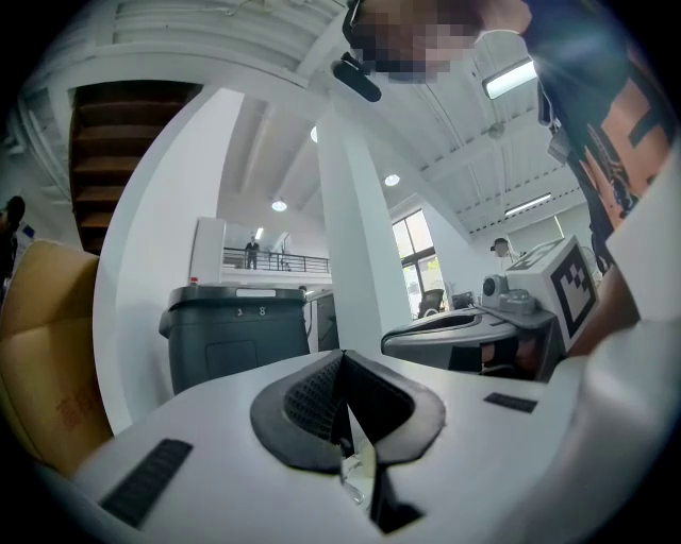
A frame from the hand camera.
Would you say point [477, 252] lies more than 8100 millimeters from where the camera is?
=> no
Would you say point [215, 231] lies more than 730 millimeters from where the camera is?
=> yes
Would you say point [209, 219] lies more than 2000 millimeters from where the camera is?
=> no
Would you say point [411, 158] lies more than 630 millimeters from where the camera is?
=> yes
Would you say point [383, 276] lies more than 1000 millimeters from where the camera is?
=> no
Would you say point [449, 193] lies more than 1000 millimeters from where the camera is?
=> yes
